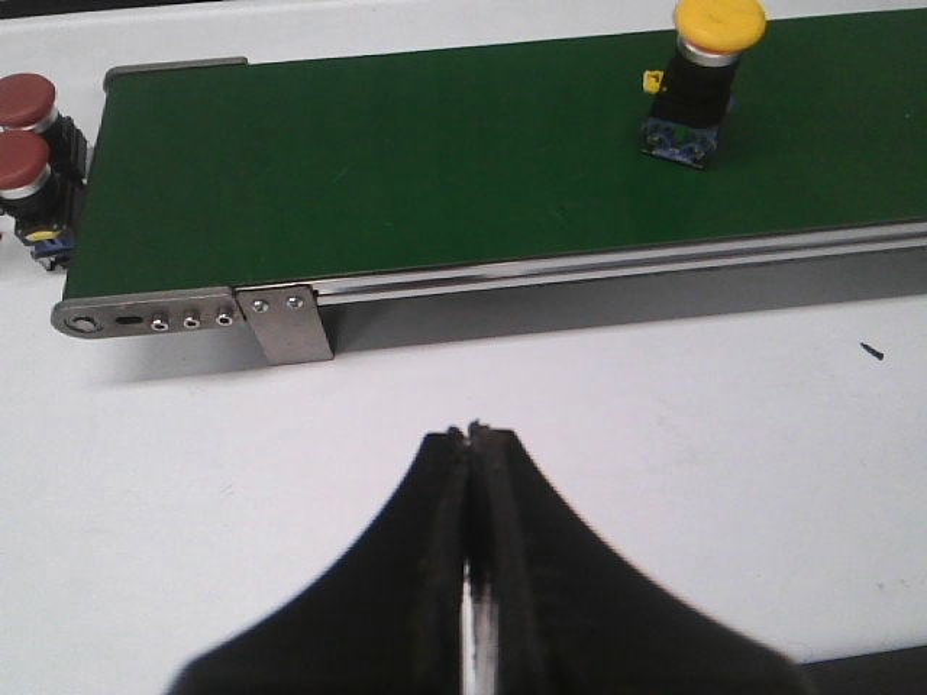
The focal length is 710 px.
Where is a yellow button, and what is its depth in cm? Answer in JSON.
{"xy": [713, 25], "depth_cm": 30.8}
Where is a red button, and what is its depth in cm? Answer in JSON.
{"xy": [26, 94], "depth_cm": 37.7}
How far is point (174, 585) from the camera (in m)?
0.320
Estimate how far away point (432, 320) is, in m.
0.393
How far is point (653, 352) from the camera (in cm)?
38.2
